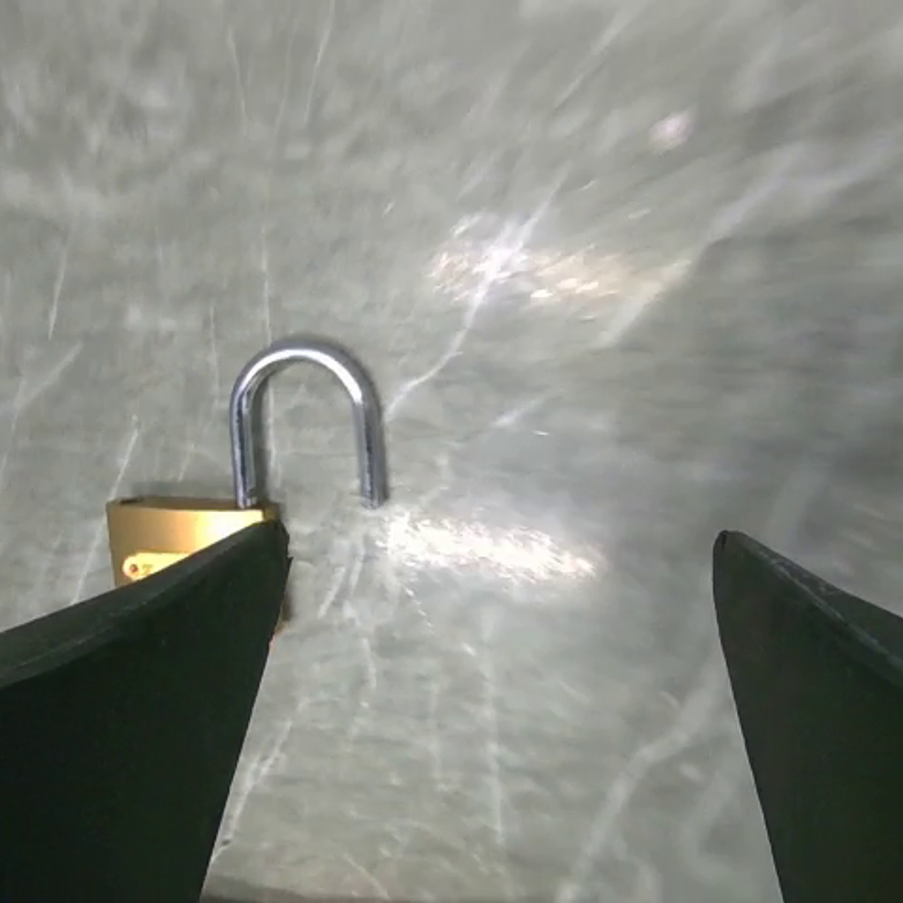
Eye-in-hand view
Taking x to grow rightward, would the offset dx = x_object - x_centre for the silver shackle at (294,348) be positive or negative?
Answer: negative
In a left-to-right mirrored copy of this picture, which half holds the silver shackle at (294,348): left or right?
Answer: right
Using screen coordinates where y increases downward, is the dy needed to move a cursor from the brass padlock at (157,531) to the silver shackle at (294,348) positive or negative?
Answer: negative
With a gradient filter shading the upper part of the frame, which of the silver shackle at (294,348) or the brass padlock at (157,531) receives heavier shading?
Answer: the silver shackle
